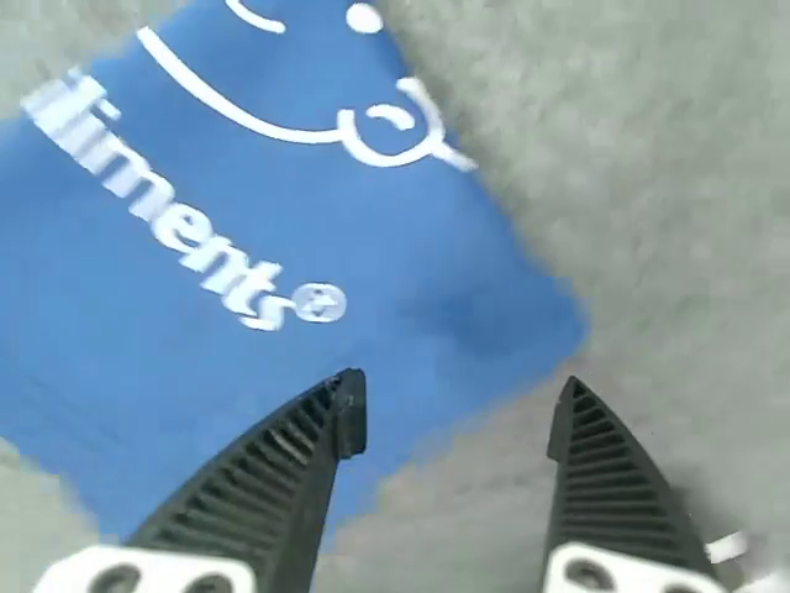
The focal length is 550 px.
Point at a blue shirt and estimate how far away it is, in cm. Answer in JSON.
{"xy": [248, 247], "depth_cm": 18.6}
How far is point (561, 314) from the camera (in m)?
0.20
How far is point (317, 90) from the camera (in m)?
0.18
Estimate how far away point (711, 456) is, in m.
0.22
